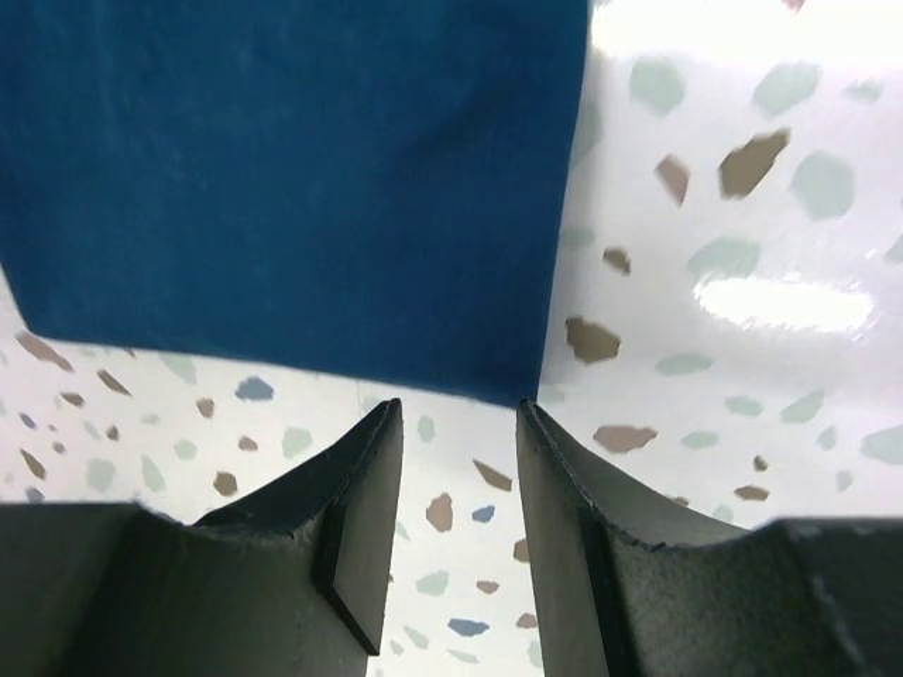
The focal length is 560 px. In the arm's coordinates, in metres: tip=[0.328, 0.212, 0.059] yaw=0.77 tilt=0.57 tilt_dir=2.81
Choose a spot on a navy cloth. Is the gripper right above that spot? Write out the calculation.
Navy cloth: pixel (312, 184)
Going straight down, the gripper lands at: (492, 358)
Error right in the image ≈ -0.059 m
Error up in the image ≈ 0.056 m
Image right, in the arm's axes = (cos(yaw), sin(yaw)) = (cos(0.77), sin(0.77)) = (0.718, 0.696)
Image up, in the arm's axes = (-sin(yaw), cos(yaw)) = (-0.696, 0.718)
Move = error right · image right + error up · image up = -0.059 · (0.718, 0.696) + 0.056 · (-0.696, 0.718) = (-0.081, -0.001) m
Target = tip + move = (0.328, 0.212) + (-0.081, -0.001) = (0.247, 0.211) m
Distance to move = √((-0.081)² + (-0.001)²) = 0.081 m
Lined up (within 0.02 m)? 0.081 ≥ 0.02, so no
